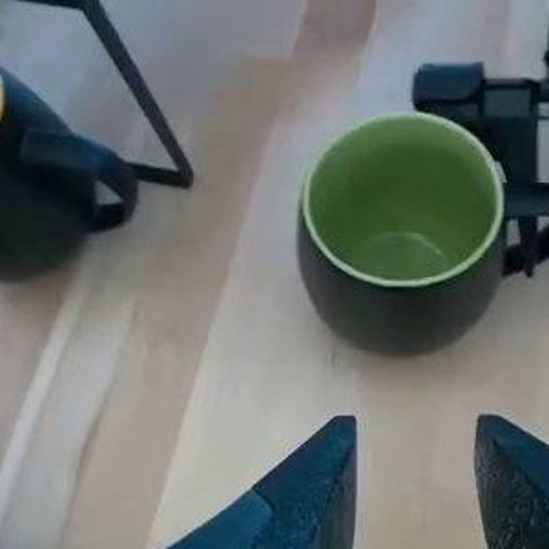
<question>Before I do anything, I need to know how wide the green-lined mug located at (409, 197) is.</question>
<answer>approximately 10.2 centimeters</answer>
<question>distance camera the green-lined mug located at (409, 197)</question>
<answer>approximately 30.2 centimeters</answer>
